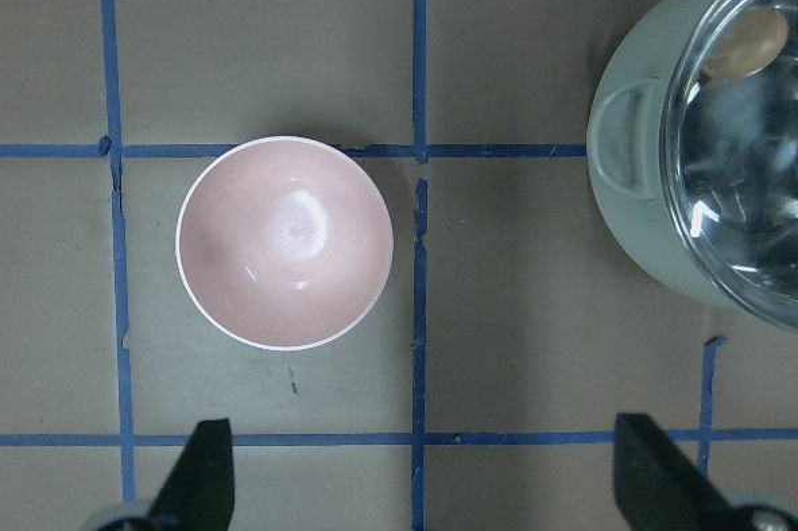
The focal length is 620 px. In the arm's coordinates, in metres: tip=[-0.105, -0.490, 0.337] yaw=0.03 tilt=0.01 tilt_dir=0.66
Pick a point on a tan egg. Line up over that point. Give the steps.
Tan egg: at (751, 42)
Where the gripper would land: (384, 252)
Error right in the image ≈ 0.243 m
Error up in the image ≈ 0.140 m
Image right, in the arm's axes = (cos(yaw), sin(yaw)) = (cos(0.03), sin(0.03)) = (1.000, 0.030)
Image up, in the arm's axes = (-sin(yaw), cos(yaw)) = (-0.030, 1.000)
Move = error right × image right + error up × image up = 0.243 × (1.000, 0.030) + 0.140 × (-0.030, 1.000) = (0.239, 0.147) m
New position = tip + move = (-0.105, -0.490) + (0.239, 0.147) = (0.134, -0.343) m
Length of the move = √(0.239² + 0.147²) = 0.281 m
Already lined up (within 0.02 m)? 0.281 ≥ 0.02, so no
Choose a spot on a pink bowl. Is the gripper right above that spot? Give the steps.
Pink bowl: at (283, 237)
Where the gripper would land: (384, 252)
Error right in the image ≈ -0.078 m
Error up in the image ≈ 0.004 m
Image right, in the arm's axes = (cos(yaw), sin(yaw)) = (cos(0.03), sin(0.03)) = (1.000, 0.030)
Image up, in the arm's axes = (-sin(yaw), cos(yaw)) = (-0.030, 1.000)
Move = error right × image right + error up × image up = -0.078 × (1.000, 0.030) + 0.004 × (-0.030, 1.000) = (-0.078, 0.002) m
New position = tip + move = (-0.105, -0.490) + (-0.078, 0.002) = (-0.183, -0.488) m
Length of the move = √((-0.078)² + 0.002²) = 0.078 m
Lined up (within 0.02 m)? 0.078 ≥ 0.02, so no
